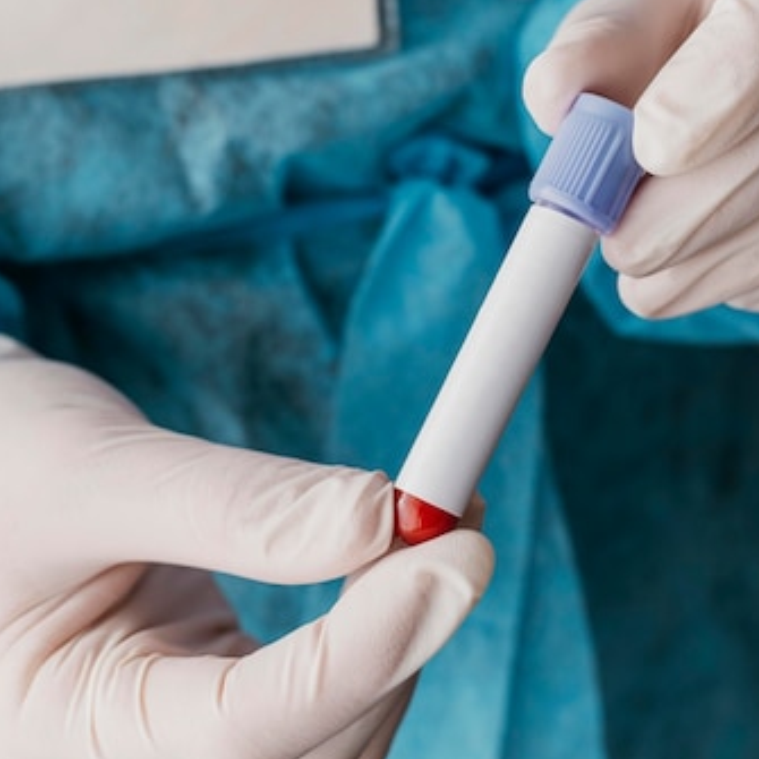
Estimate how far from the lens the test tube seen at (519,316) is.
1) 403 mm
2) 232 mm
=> 1) 403 mm
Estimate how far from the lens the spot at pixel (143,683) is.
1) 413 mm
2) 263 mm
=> 1) 413 mm
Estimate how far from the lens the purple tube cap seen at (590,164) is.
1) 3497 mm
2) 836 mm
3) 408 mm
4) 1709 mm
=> 3) 408 mm
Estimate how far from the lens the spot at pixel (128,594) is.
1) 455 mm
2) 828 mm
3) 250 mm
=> 1) 455 mm
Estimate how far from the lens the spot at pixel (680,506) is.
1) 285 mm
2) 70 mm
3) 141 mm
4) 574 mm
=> 4) 574 mm
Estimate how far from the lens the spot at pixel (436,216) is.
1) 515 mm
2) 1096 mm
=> 1) 515 mm
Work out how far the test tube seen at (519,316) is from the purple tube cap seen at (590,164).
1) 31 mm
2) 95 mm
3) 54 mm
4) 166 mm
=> 1) 31 mm
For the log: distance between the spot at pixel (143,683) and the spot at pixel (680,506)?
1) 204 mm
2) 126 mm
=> 1) 204 mm
